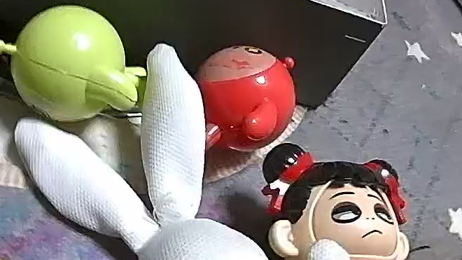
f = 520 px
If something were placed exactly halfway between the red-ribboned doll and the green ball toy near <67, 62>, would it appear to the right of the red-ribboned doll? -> No.
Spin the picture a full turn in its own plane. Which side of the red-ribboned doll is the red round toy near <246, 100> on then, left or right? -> Left.
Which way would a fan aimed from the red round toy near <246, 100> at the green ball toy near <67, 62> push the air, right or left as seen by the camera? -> Left.
